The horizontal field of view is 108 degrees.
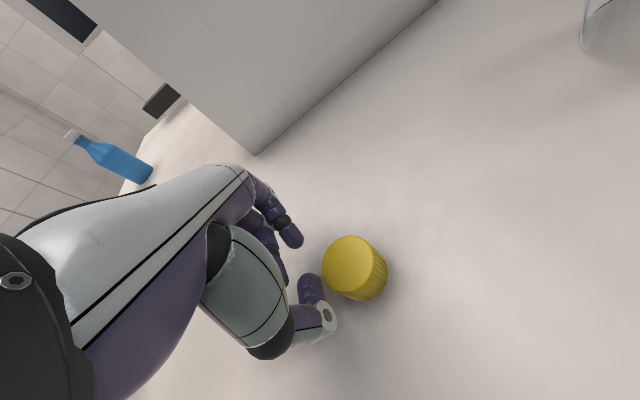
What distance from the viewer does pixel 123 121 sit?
7.237 feet

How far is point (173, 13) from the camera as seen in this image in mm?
213

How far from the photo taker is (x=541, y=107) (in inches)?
5.97

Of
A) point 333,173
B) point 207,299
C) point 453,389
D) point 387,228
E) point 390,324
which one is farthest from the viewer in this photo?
point 333,173

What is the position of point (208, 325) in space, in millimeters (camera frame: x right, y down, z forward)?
(-103, 116, 217)

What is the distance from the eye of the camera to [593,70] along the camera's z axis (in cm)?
14.6

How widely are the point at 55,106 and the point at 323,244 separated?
2980mm

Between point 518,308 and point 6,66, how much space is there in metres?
3.108

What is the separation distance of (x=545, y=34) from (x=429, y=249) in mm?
188

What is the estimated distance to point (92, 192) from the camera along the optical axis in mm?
1911

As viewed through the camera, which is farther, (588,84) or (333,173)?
(333,173)

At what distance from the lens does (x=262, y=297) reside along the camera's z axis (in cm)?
8.3

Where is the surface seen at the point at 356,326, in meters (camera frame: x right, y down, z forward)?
(0.023, 0.079, 0.147)

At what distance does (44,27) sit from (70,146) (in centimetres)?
200.1

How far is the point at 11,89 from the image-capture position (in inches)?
72.15

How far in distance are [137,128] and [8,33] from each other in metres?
0.893

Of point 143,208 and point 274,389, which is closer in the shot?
point 143,208

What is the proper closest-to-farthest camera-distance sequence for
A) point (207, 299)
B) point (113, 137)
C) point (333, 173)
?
point (207, 299), point (333, 173), point (113, 137)

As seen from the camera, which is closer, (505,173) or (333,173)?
(505,173)

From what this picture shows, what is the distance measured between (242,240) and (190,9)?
0.812 feet

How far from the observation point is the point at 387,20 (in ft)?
0.894

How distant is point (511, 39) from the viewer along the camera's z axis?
192 millimetres

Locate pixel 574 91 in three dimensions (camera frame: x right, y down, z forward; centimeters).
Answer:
(15.8, -6.7, 14.6)
